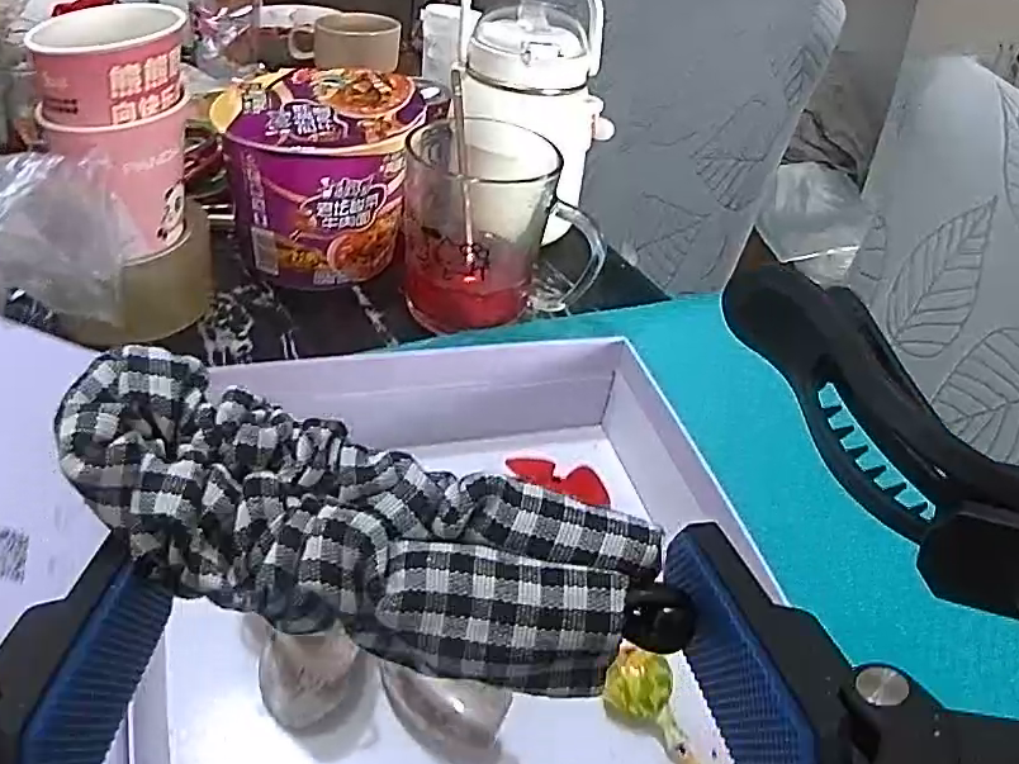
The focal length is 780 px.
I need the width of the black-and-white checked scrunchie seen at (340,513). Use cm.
~2.6 centimetres
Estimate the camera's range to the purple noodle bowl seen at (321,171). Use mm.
~430 millimetres
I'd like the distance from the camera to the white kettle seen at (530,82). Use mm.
~469 millimetres
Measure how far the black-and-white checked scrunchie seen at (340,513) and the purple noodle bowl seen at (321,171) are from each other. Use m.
~0.349 metres
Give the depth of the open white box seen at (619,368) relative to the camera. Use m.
~0.360 metres
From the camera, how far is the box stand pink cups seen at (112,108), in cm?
~35.6 centimetres
